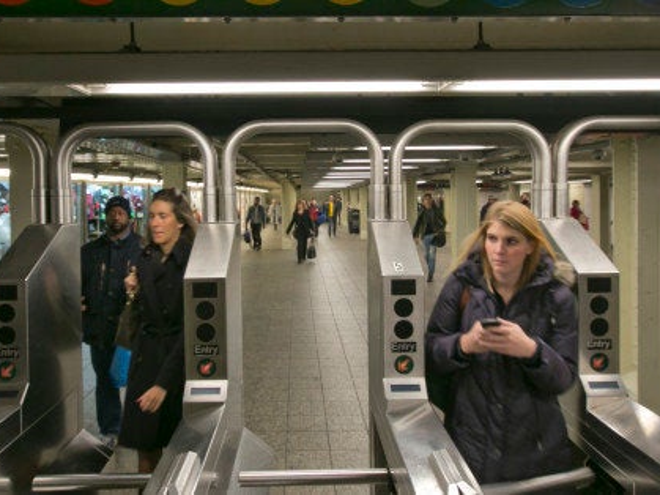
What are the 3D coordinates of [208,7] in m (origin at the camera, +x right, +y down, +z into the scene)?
(-0.37, -0.73, 2.01)

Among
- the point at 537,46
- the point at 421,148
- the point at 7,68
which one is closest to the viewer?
the point at 7,68

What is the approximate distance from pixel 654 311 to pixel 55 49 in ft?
14.0

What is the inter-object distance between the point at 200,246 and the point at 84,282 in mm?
1596

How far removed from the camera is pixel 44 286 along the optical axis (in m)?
2.80

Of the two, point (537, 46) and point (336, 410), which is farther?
point (336, 410)

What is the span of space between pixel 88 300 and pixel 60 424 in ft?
3.45

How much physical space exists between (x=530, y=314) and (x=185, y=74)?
5.06ft

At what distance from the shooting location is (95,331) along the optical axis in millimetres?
3911

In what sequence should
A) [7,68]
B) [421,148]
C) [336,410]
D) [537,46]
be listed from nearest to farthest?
[7,68] < [537,46] < [336,410] < [421,148]

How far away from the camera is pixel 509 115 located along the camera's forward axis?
3.57 m

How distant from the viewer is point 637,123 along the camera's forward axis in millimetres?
2996

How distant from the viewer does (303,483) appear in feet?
7.06

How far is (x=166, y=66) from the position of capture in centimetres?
251

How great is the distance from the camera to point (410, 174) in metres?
12.8

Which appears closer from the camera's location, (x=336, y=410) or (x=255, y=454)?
(x=255, y=454)

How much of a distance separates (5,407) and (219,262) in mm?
1040

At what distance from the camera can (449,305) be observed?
2239 mm

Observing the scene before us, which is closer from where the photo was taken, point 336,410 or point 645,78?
point 645,78

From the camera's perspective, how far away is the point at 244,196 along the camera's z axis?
2771cm

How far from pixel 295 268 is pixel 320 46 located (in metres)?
10.8

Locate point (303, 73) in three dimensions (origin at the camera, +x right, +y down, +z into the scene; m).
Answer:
(-0.10, -0.67, 2.52)

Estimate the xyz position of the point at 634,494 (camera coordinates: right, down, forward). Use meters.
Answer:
(1.08, 0.88, 2.36)
